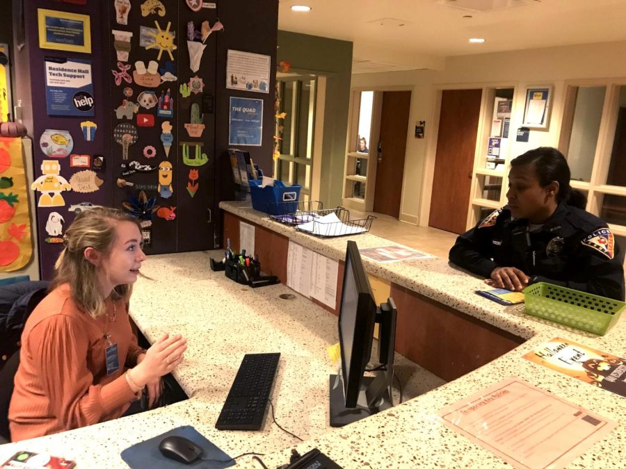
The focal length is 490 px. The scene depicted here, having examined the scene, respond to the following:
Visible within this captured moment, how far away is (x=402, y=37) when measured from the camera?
544cm

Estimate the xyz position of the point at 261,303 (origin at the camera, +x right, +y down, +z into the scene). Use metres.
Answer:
(-0.22, 0.29, 2.06)

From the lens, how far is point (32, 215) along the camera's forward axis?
2379 millimetres

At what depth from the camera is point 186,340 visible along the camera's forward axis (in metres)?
1.43

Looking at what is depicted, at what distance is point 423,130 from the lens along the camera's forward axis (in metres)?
7.20

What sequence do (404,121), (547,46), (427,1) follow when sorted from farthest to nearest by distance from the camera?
(404,121), (547,46), (427,1)

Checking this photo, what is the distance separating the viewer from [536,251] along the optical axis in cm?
174

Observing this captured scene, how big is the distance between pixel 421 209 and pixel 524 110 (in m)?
1.99

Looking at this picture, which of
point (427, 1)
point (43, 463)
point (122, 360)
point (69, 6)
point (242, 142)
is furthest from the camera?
point (427, 1)

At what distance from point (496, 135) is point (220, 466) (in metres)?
6.34

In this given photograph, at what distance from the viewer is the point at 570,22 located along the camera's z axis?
4.29 m

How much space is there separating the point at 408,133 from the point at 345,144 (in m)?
1.61

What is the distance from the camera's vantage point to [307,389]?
141 cm

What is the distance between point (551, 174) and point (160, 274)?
5.76ft

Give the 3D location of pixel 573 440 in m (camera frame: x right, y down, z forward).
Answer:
(0.45, 0.35, 0.83)

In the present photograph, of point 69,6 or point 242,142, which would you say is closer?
point 69,6

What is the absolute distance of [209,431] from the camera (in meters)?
1.17

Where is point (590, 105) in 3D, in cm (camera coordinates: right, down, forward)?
(322, -150, 566)

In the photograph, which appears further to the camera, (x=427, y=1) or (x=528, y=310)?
(x=427, y=1)

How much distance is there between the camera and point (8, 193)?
231cm

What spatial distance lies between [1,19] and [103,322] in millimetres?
2703

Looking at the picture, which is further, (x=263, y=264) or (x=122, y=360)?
(x=263, y=264)

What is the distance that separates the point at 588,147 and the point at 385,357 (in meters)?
5.55
